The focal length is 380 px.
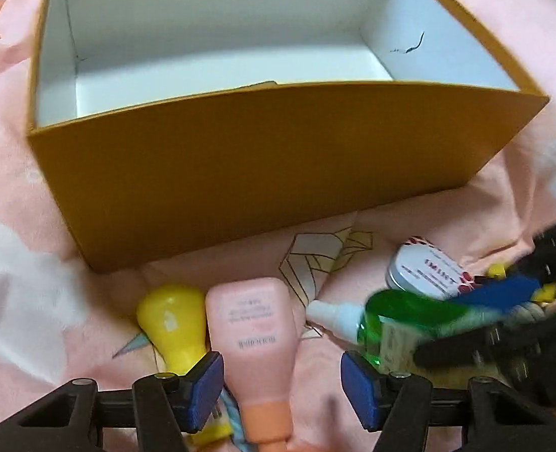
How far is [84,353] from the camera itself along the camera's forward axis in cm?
14.6

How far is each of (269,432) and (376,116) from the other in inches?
6.28

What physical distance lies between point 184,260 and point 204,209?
0.043 m

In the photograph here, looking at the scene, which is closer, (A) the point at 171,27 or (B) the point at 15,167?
(B) the point at 15,167

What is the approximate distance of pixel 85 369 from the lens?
5.68 inches

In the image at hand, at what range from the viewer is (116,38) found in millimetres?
280

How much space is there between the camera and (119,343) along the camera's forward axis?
0.523ft

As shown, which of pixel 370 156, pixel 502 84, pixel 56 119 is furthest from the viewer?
pixel 502 84

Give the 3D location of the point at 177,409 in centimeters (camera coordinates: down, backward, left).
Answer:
(4.8, -8.8, 2.7)

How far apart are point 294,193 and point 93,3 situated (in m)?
0.232

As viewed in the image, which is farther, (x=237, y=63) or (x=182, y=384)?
(x=237, y=63)

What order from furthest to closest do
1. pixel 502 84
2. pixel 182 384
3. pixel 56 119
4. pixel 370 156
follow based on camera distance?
pixel 502 84 > pixel 370 156 > pixel 56 119 > pixel 182 384

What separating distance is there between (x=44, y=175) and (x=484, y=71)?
297 millimetres

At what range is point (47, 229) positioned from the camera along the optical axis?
159mm

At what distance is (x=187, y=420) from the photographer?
0.291 ft

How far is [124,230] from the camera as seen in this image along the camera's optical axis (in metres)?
0.169

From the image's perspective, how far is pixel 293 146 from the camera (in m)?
0.164

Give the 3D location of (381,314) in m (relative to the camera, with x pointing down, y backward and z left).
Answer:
(0.043, -0.178, -0.051)

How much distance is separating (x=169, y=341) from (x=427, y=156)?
183mm

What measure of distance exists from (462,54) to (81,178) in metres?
0.290

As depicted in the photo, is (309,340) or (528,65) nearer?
(309,340)

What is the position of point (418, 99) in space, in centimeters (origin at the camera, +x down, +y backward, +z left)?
(-6.1, -16.2, -6.5)

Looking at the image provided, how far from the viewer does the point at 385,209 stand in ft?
0.860
